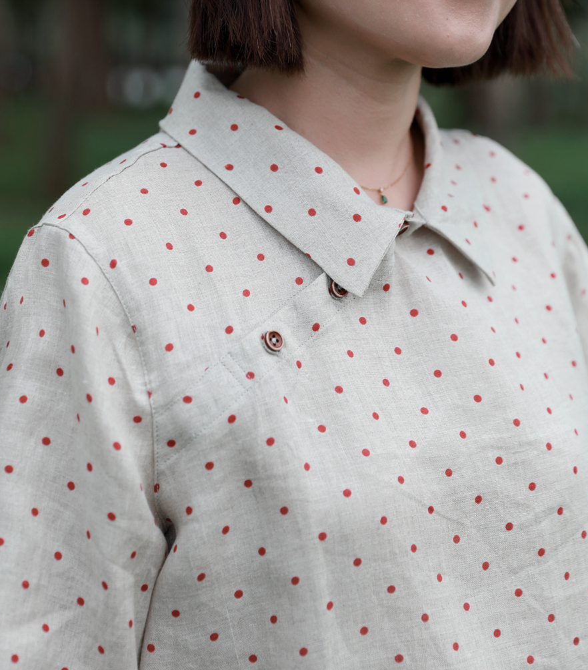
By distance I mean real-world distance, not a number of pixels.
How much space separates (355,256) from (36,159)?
561 inches

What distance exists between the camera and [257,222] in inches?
43.6

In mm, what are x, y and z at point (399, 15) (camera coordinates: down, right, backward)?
(-404, 134, -1052)

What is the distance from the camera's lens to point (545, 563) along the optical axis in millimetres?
1158

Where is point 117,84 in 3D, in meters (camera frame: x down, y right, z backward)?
(-8.58, -6.06, -28.32)

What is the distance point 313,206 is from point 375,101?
217 mm

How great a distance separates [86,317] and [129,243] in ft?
0.39

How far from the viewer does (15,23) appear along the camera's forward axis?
25370 mm

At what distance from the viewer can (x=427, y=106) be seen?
145 centimetres

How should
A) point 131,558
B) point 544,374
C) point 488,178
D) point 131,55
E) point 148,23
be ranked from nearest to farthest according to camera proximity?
point 131,558
point 544,374
point 488,178
point 148,23
point 131,55

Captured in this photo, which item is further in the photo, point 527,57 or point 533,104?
point 533,104

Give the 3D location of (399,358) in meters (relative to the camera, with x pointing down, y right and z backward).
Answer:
(0.03, 0.14, -1.11)

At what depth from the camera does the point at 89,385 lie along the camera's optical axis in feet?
3.12

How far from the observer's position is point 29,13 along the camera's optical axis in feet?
79.3

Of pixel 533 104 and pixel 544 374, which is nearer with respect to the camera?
pixel 544 374

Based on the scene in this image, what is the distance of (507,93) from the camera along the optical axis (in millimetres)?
6645

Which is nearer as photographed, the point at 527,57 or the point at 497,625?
the point at 497,625

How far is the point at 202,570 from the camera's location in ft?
3.32

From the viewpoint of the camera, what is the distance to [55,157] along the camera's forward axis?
10.5 metres

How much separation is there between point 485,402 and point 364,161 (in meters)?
0.41

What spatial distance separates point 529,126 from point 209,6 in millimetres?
26564

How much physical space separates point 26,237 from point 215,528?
0.43 metres

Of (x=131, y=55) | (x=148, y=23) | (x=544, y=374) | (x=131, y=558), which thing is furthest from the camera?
(x=131, y=55)
